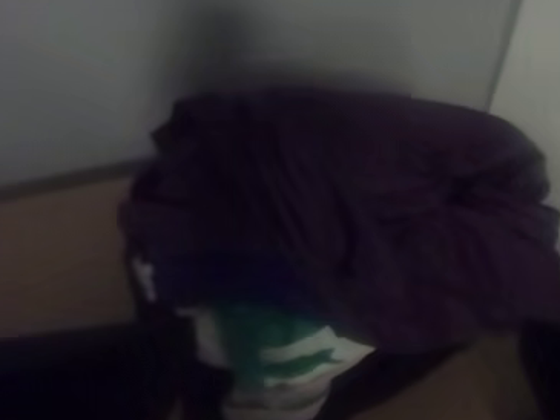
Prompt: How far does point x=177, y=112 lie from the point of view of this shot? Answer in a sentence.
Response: Point x=177, y=112 lies at roughly 398 mm from the camera.

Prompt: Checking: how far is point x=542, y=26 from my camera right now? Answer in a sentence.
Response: Looking through the camera, point x=542, y=26 is about 794 mm away.

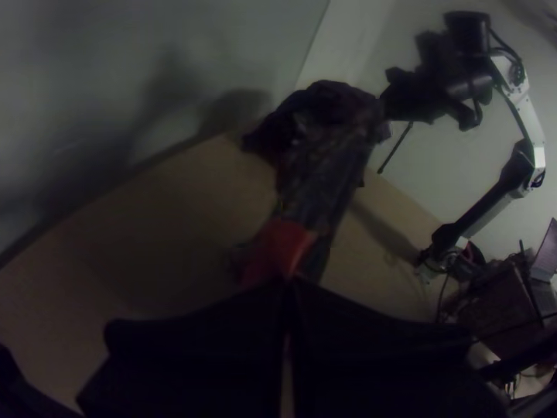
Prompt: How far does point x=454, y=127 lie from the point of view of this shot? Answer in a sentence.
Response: Point x=454, y=127 lies at roughly 1196 mm from the camera.

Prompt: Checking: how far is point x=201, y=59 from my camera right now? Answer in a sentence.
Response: Looking through the camera, point x=201, y=59 is about 635 mm away.

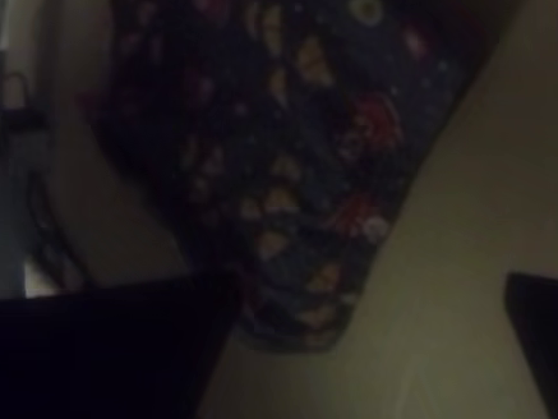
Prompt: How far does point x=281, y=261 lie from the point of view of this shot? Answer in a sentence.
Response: Point x=281, y=261 lies at roughly 218 mm from the camera.

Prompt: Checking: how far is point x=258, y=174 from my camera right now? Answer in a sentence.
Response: Looking through the camera, point x=258, y=174 is about 217 mm away.

